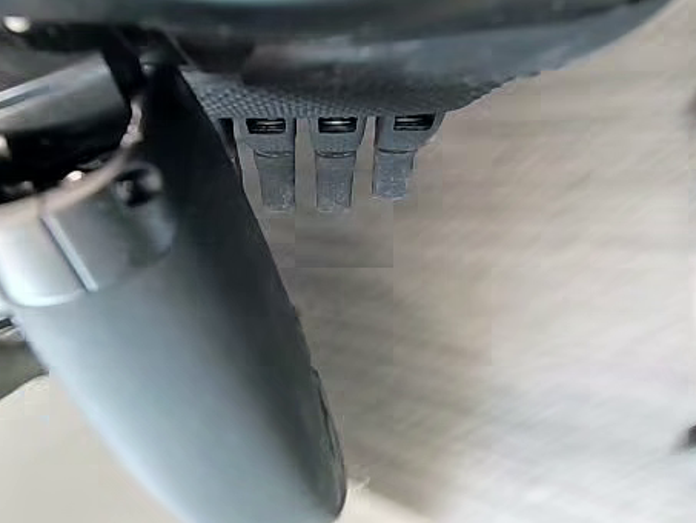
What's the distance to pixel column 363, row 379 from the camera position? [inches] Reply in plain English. The depth is 30.3in.
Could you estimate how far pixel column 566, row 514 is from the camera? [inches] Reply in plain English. Depth: 25.0in.
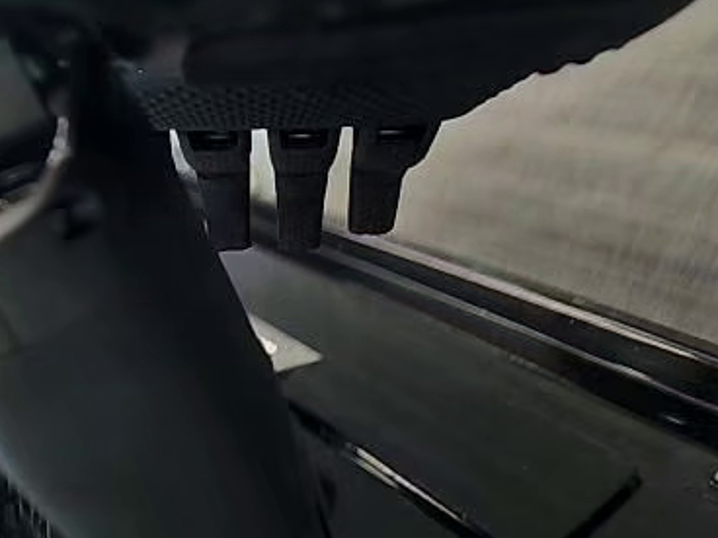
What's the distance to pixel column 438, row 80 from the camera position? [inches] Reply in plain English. The depth is 3.0in.
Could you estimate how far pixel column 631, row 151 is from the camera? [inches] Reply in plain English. Depth: 23.9in.
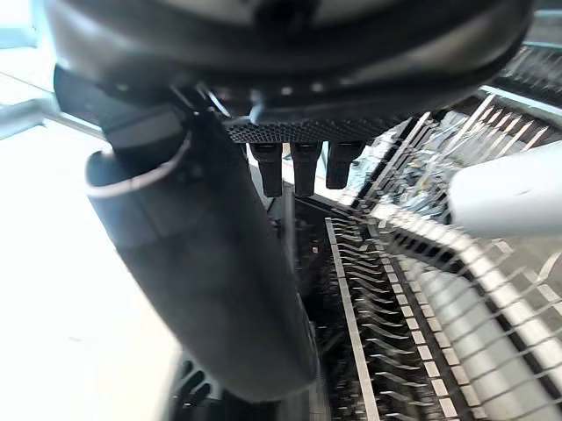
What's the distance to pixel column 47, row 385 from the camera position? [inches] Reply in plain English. The depth is 22.6in.
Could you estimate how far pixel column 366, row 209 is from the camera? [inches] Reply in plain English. Depth: 24.0in.
